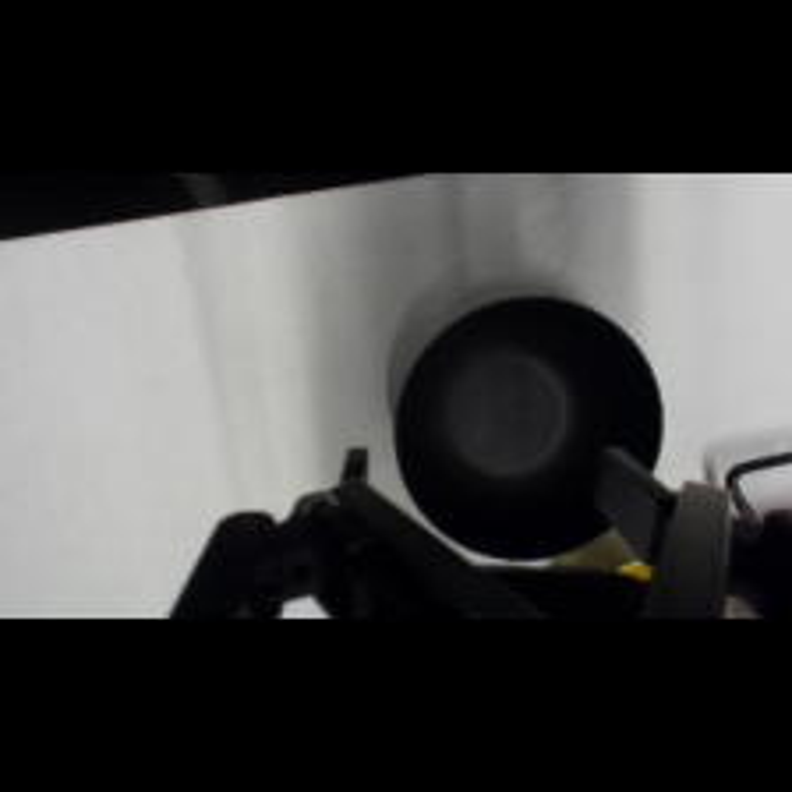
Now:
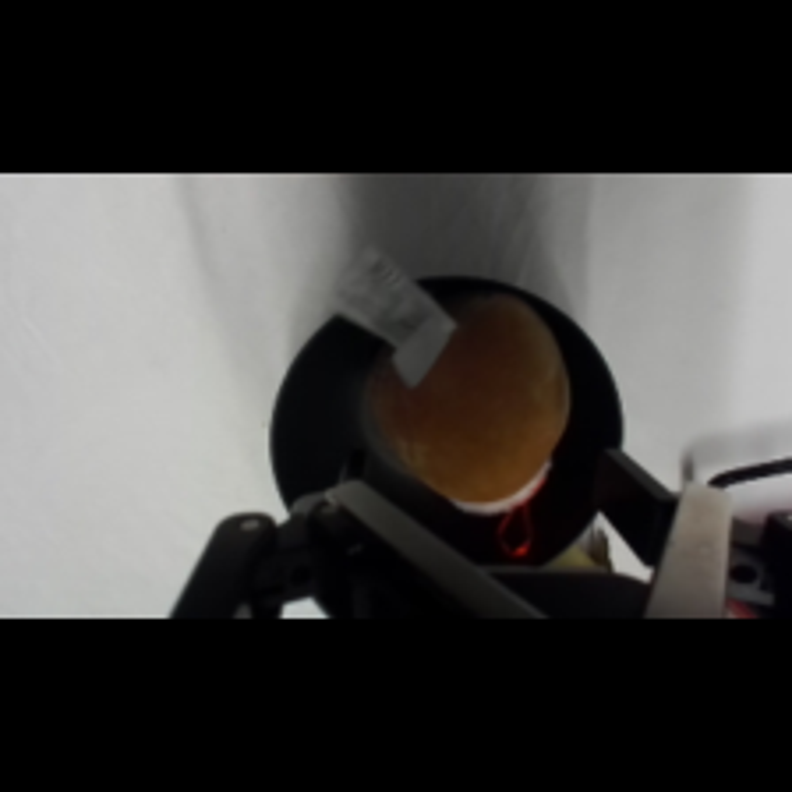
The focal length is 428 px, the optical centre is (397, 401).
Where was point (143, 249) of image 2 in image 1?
[287, 286]
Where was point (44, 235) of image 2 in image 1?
[214, 274]
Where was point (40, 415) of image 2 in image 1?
[180, 416]
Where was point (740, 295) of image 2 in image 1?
[730, 327]
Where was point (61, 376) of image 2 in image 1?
[205, 383]
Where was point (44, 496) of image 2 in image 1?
[167, 489]
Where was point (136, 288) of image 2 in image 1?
[277, 315]
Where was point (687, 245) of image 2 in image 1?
[688, 291]
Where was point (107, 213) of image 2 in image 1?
[265, 260]
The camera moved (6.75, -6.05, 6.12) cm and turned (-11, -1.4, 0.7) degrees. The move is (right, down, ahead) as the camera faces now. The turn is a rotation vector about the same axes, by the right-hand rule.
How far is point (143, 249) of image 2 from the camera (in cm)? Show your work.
In image 1: (287, 286)
Lens distortion: small
Corrected for the turn = (287, 286) rotated by (11, 1.4, -0.7) degrees = (288, 194)
Disparity in x = 288 - 143 = 145 px
Pixels from centre = 288 - 397 = -109 px
Depth = (focal length · move right - pixels from centre · move ahead) / disparity = (428 · 6.75 - (-109) · 6.12) / 145 = (2889 - (-667.08)) / 145 = 3556.08 / 145 = 24.5 cm
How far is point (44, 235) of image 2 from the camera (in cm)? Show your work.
In image 1: (214, 274)
Lens distortion: small
Corrected for the turn = (214, 274) rotated by (11, 1.4, -0.7) degrees = (210, 182)
Disparity in x = 210 - 44 = 166 px
Pixels from centre = 210 - 397 = -187 px
Depth = (focal length · move right - pixels from centre · move ahead) / disparity = (428 · 6.75 - (-187) · 6.12) / 166 = (2889 - (-1144.44)) / 166 = 4033.44 / 166 = 24.3 cm
